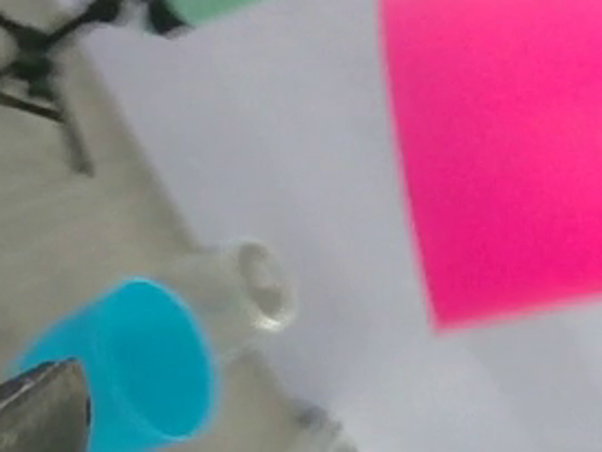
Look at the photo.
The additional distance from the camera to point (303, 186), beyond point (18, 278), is 0.20 m.
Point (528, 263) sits 0.20 m from the camera.
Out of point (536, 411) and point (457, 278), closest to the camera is point (457, 278).
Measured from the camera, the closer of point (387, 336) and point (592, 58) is point (592, 58).
